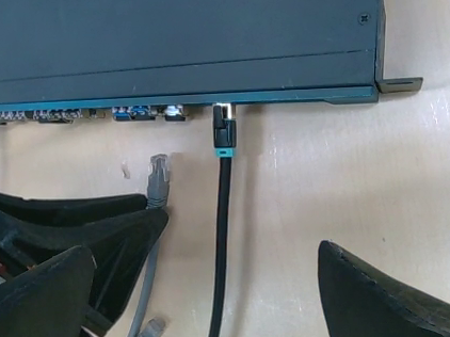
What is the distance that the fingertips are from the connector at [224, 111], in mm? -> 108 millimeters
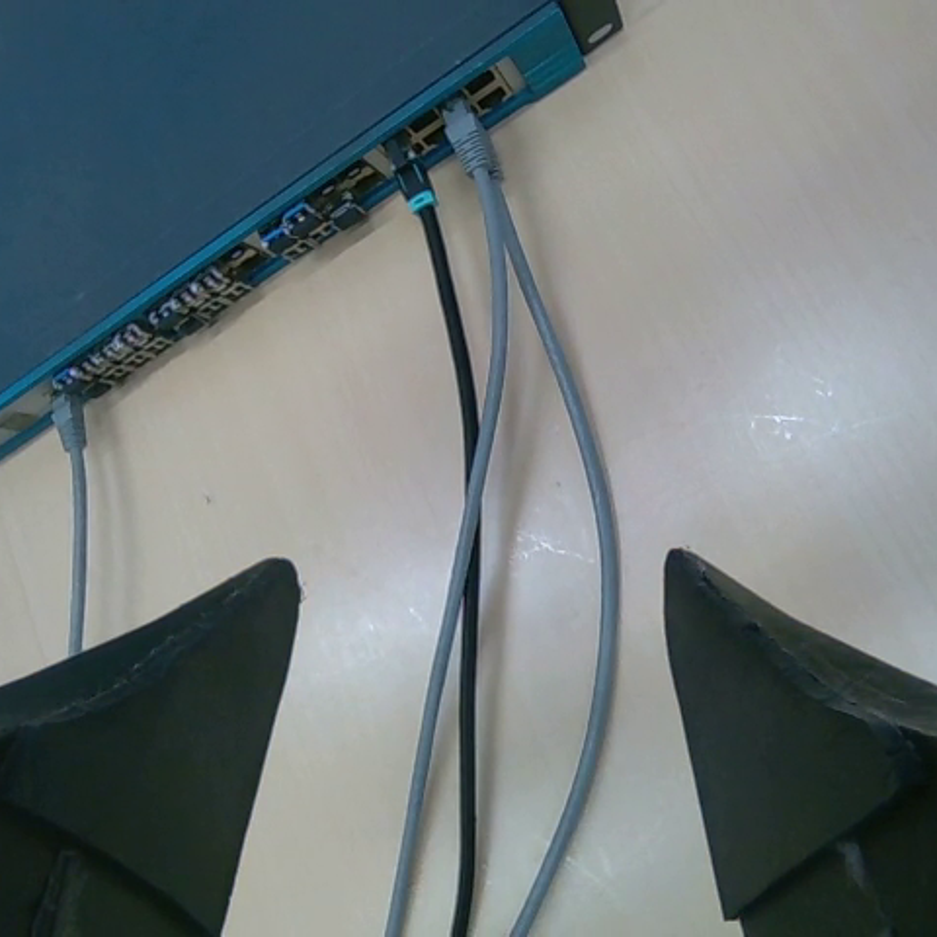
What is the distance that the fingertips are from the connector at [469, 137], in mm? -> 228 millimeters
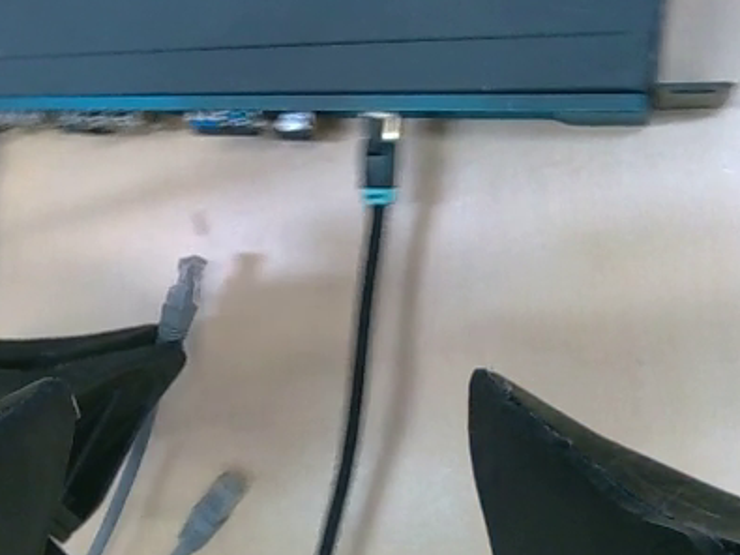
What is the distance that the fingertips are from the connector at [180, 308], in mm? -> 162 millimeters
